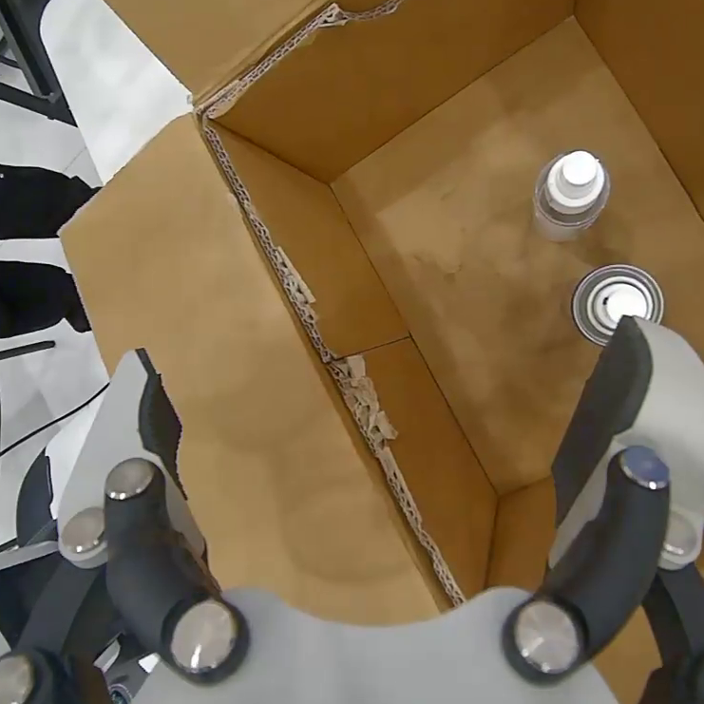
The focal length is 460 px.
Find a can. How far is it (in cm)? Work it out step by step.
Location: (607, 294)
Edges: (573, 318), (658, 283)
Apparent size = √((658 - 573)² + (318 - 283)²) = 92 px
Physical size ≈ 4.7 cm
Distance from the camera = focal length · physical size / apparent size = 460 · 4.7 / 92 = 23.5 cm
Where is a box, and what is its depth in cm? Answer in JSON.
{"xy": [392, 11], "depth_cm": 24.3}
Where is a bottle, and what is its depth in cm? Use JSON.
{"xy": [574, 186], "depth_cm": 21.4}
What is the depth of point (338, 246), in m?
0.324
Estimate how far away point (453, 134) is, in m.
0.351
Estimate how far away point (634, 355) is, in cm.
8.8
